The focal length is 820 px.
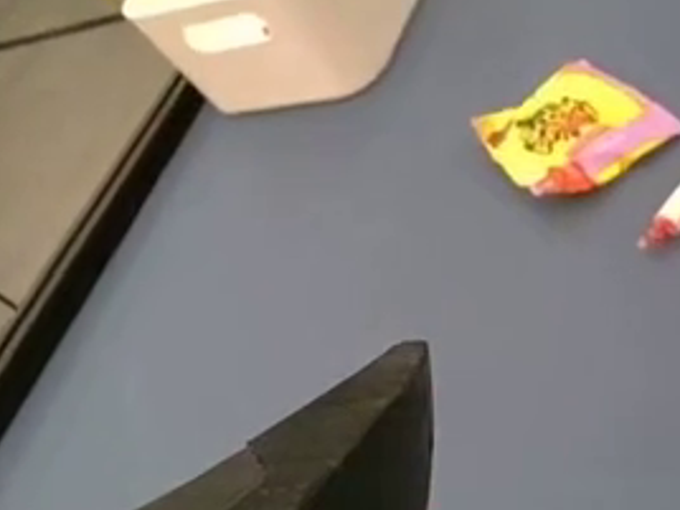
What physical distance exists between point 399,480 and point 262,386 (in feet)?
0.94

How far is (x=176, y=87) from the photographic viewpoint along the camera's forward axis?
56.4cm

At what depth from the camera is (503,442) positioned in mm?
287

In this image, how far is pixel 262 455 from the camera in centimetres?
7.7

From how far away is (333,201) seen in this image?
0.43 meters

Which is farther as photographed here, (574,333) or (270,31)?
(270,31)

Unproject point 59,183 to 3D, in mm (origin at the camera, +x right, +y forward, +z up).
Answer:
(-783, 2601, 206)

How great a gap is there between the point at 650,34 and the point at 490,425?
0.23 metres

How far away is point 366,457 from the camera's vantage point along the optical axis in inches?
3.05

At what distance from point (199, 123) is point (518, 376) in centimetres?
32.3

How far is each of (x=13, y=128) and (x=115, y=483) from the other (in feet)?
9.48

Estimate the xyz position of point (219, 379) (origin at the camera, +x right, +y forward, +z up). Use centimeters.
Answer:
(-5.1, 38.5, -5.5)

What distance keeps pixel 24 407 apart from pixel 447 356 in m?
0.23

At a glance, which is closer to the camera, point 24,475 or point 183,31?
point 24,475

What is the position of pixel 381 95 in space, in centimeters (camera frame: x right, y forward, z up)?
(2.5, 47.4, 9.1)

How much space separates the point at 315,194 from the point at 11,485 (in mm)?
191

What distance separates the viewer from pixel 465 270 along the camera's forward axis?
0.35 metres

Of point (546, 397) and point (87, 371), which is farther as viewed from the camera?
point (87, 371)

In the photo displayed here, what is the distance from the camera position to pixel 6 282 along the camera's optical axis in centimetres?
236.0

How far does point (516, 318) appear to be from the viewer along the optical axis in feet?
1.05

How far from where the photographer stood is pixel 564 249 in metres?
0.33

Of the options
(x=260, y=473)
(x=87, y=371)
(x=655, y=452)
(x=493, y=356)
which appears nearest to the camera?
(x=260, y=473)

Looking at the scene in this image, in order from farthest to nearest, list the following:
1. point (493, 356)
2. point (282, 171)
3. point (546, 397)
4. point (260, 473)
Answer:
point (282, 171) → point (493, 356) → point (546, 397) → point (260, 473)
